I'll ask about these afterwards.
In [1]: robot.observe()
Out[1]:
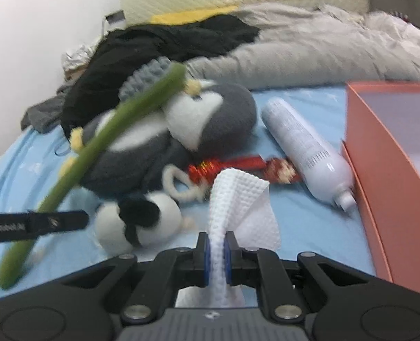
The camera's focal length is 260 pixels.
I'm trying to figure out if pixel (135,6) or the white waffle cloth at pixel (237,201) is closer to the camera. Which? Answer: The white waffle cloth at pixel (237,201).
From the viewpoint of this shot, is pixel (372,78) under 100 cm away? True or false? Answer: True.
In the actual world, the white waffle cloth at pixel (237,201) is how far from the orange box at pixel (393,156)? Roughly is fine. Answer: ~14 cm.
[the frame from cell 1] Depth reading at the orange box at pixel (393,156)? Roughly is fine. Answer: ~17 cm.
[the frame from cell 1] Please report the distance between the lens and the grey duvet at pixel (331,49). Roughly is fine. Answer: ~50 cm.
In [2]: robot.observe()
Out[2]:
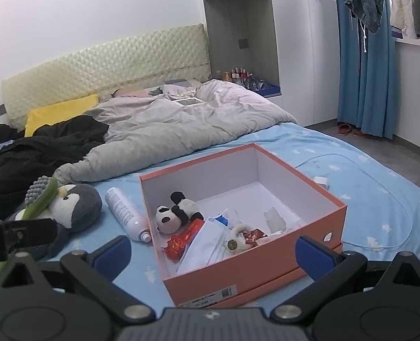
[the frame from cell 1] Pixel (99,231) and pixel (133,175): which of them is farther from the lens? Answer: Pixel (133,175).
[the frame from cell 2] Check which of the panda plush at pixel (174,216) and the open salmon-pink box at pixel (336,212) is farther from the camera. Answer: The panda plush.
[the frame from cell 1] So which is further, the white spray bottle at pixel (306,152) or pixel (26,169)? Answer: Pixel (26,169).
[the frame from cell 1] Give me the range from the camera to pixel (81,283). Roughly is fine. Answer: ~7 cm.
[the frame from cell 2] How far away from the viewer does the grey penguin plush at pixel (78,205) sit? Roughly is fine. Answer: ~59 cm.
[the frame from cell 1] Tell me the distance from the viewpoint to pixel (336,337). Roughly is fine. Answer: ~4 cm.
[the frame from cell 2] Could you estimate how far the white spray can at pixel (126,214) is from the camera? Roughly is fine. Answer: ~58 cm.
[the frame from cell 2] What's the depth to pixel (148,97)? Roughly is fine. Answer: ~142 cm.
